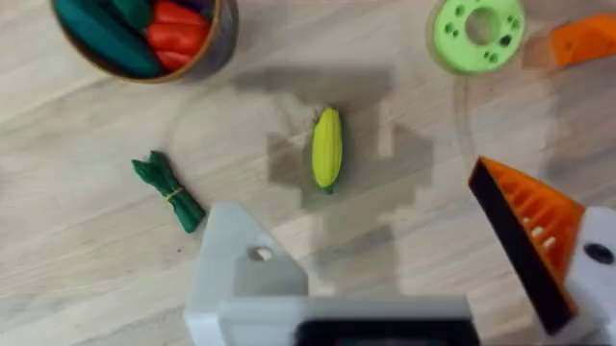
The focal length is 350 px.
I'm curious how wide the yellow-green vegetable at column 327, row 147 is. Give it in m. 0.034 m
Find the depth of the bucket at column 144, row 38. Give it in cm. Its depth is about 34.1 cm.
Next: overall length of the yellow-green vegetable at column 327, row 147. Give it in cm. around 9.3 cm
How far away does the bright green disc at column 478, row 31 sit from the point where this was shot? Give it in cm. 40.4 cm.
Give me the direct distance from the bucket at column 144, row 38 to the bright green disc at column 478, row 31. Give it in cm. Approximately 36.3 cm.
